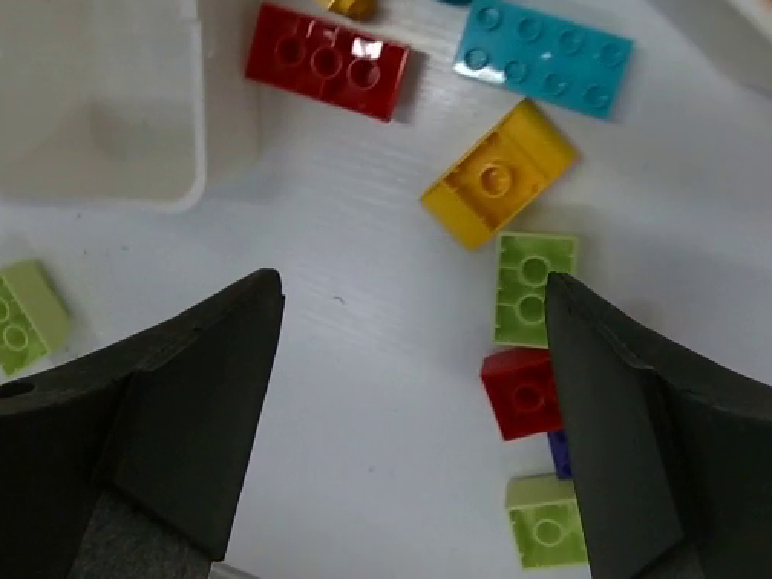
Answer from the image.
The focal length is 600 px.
In the left-right direction, how far is the cyan lego seen at column 569, row 65 from the fingers, in inches?
Answer: About 2.2 in right.
tcp to the red lego seen at column 310, row 57 along the approach axis, how far
Report lengths in inches.
Answer: Approximately 4.7 in.
From the tips of the fingers, how far forward along the approach axis is the green lego seen at column 14, row 310, in inches?
Answer: Approx. 2.5 in.
aim check on the red lego seen at column 310, row 57, tolerance 1 in
Answer: nope
